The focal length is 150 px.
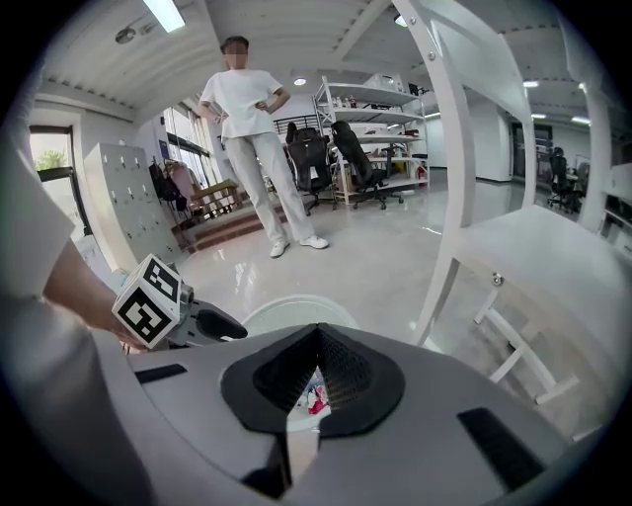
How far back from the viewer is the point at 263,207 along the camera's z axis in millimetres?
1034

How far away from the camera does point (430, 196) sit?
1.963m

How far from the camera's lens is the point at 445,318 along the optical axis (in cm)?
43.2

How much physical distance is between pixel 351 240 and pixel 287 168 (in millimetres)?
695

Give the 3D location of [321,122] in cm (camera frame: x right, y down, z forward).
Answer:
(2.8, -224.2, 210.3)

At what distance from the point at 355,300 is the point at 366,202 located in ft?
6.337

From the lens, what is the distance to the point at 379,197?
5.891 feet

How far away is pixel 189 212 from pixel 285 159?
327.4cm

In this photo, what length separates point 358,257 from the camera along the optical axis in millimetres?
919

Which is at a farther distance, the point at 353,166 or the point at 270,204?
the point at 353,166

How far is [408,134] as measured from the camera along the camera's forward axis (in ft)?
6.778

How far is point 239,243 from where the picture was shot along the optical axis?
5.452 ft

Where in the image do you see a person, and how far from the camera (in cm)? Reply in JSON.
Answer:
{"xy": [252, 148], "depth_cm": 82.4}

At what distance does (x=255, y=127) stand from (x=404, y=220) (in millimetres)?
1416

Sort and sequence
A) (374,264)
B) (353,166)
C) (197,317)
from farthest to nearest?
(353,166) → (374,264) → (197,317)

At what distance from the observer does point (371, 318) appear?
53.1cm

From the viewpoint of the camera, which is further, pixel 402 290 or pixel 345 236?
pixel 345 236

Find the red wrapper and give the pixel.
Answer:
(318, 399)

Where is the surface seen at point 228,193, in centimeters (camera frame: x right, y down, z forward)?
(-178.1, -114.0, 254.0)
